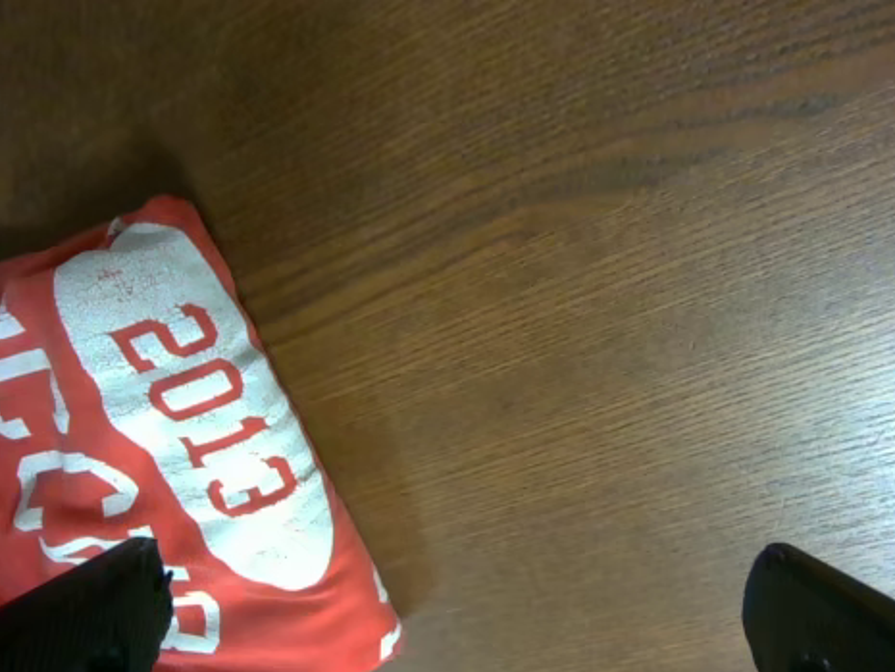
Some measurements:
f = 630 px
How far forward until the jaws are level with the fabric at (70, 414)?
(A) 4.2 inches
(B) 2.5 inches

A

Which way, and how far, should the hand shift sideways to be centered on the fabric at (70, 414)?
(A) left by 5.1 inches
(B) right by 5.1 inches

A

